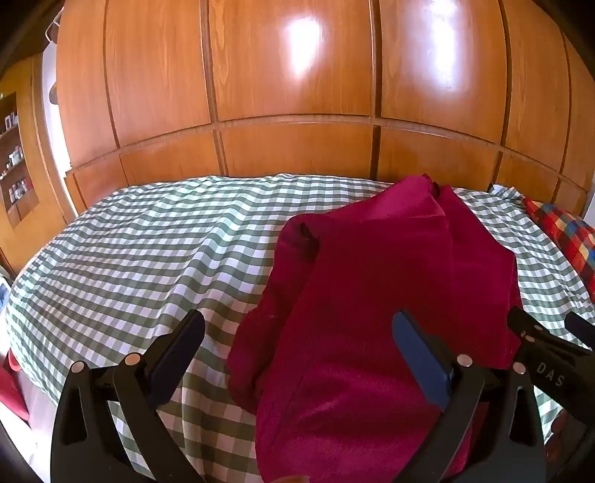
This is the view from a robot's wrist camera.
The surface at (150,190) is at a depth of 0.561 meters.
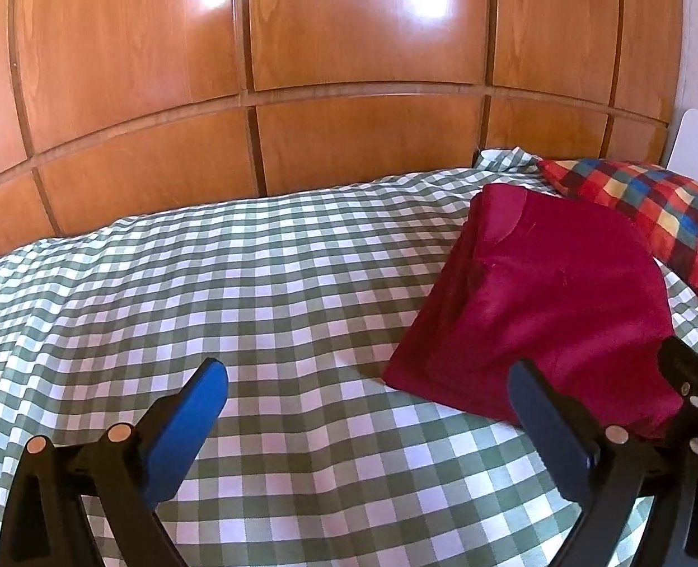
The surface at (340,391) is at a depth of 0.234 meters.
